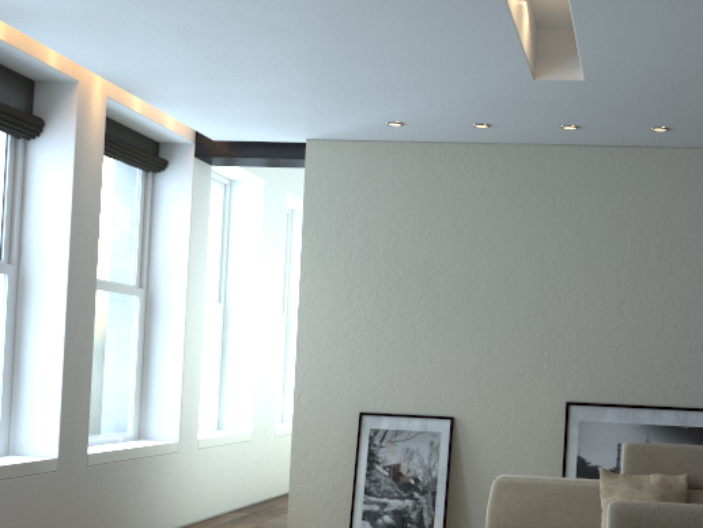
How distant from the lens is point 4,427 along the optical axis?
25.0 feet

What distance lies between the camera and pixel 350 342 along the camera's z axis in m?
8.94

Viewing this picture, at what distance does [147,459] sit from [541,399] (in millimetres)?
2893

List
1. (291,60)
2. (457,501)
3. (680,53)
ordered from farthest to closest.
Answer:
1. (457,501)
2. (291,60)
3. (680,53)

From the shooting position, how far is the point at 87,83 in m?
7.90

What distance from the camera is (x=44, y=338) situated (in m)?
7.68

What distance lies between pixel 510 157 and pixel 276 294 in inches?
147

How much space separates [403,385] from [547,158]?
1962mm

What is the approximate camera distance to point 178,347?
9.55m

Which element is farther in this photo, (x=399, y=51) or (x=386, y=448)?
(x=386, y=448)

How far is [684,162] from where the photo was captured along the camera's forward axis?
334 inches

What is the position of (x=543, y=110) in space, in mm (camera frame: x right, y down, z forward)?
(1218, -973, 7659)

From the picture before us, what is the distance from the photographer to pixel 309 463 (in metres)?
8.93

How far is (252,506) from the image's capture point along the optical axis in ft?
36.2

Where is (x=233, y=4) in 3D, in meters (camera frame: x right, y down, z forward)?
(-0.55, -1.22, 5.88)

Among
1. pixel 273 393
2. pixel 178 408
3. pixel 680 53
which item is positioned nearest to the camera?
pixel 680 53

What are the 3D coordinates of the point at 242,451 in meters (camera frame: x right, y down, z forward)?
(-0.98, 1.69, 10.95)

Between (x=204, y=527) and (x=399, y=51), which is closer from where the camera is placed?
(x=399, y=51)

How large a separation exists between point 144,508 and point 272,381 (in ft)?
10.1

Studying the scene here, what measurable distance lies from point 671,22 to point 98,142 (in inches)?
156

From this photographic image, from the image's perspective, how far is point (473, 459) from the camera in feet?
28.4

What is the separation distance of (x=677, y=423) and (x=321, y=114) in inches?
129

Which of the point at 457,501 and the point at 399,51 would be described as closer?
the point at 399,51
